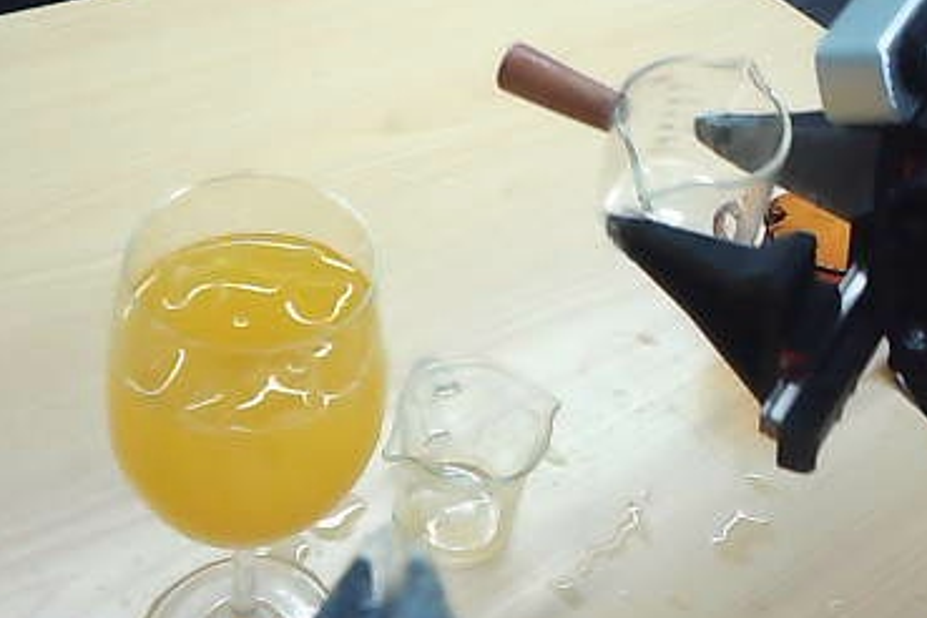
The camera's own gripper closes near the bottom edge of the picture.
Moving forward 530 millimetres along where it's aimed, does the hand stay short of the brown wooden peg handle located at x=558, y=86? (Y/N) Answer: N
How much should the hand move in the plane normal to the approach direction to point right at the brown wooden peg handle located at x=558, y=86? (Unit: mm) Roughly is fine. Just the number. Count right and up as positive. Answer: [29, -94]
